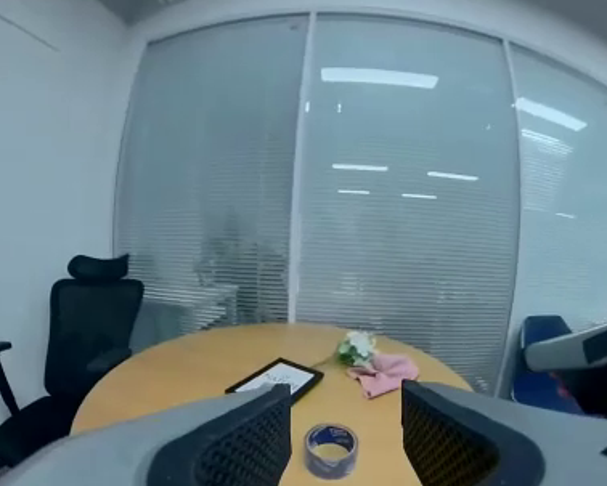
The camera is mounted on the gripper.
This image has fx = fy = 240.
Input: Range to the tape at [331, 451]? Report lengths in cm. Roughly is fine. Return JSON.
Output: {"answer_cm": 34}
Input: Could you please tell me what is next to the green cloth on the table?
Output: The cloth is actually pink, and a white flower with green leaves is next to it.
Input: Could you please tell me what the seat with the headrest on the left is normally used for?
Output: It is normally used for sitting on, such as when working at a desk or table.
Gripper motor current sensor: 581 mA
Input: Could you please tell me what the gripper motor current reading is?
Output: The gripper motor current reading is 581 mA.
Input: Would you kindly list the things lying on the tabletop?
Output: Roll of tape, framed sheet, pink cloth, white flower
